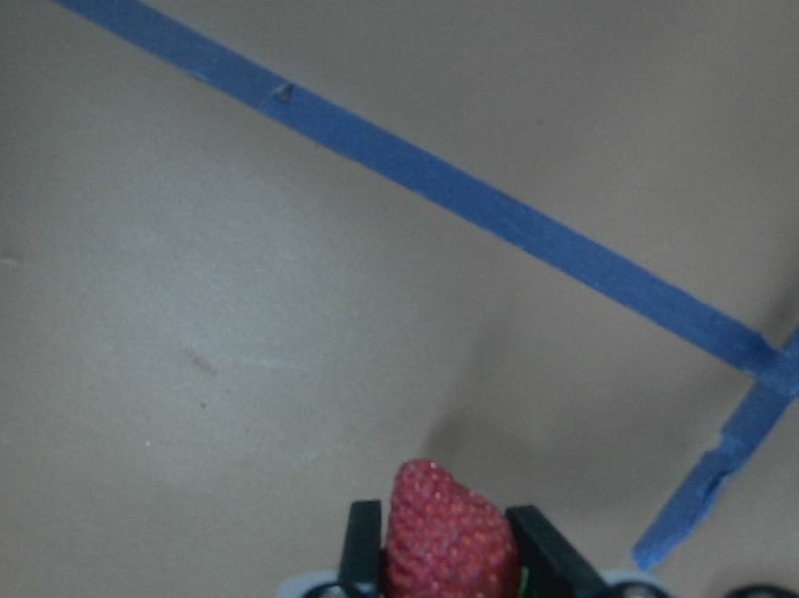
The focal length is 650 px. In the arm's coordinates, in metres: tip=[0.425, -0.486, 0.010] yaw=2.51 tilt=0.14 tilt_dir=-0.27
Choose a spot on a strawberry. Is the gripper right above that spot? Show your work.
Strawberry: pixel (451, 554)
Going straight down, the gripper lands at: (452, 516)
Error right in the picture: about 0.002 m
Error up in the picture: about 0.015 m, after correcting for the viewing angle (in raw pixels, the point is below the landing spot)
Picture right, in the arm's axes = (cos(yaw), sin(yaw)) = (cos(2.51), sin(2.51)) = (-0.807, 0.590)
Picture up, in the arm's axes = (-sin(yaw), cos(yaw)) = (-0.590, -0.807)
Move = error right * picture right + error up * picture up = 0.002 * (-0.807, 0.590) + 0.015 * (-0.590, -0.807) = (-0.010, -0.011) m
Target = tip + move = (0.425, -0.486) + (-0.010, -0.011) = (0.415, -0.497) m
Distance to move = sqrt((-0.010)^2 + (-0.011)^2) = 0.015 m
Lined up (within 0.02 m)? 0.015 < 0.02, so yes
